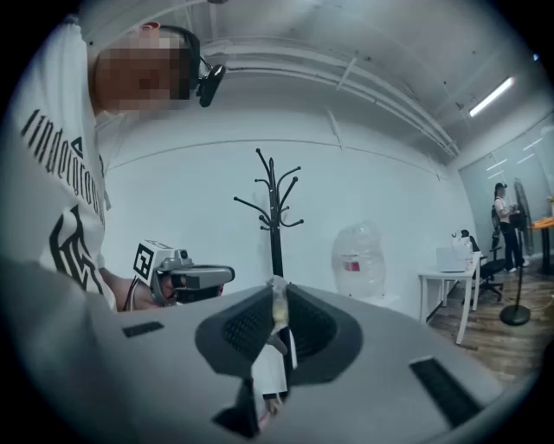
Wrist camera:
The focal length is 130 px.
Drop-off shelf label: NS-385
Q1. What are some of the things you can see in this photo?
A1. There is a person holding a device, a black coat stand, a large clear plastic bag, a white table and another person in the background.

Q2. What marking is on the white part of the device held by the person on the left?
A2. It has a black and white square marker pattern on it.

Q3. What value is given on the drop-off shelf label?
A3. The drop-off shelf label is NS-385.

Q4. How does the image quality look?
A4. Soft, with strong fisheye distortion and dark corners

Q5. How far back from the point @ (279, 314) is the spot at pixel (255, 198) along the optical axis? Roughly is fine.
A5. 795 millimeters.

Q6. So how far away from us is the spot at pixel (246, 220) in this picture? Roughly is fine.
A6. 848 millimeters.

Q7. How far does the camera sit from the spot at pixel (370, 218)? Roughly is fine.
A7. 1002 millimeters.

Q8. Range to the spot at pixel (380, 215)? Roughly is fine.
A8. 1032 millimeters.

